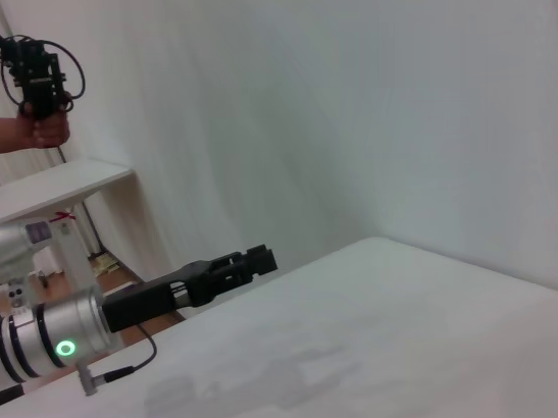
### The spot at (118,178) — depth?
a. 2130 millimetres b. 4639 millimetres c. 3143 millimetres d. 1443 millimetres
a. 2130 millimetres

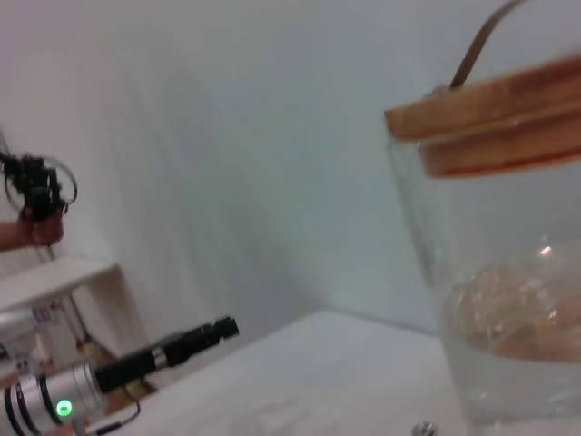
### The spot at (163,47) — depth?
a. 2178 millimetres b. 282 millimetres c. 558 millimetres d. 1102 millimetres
d. 1102 millimetres

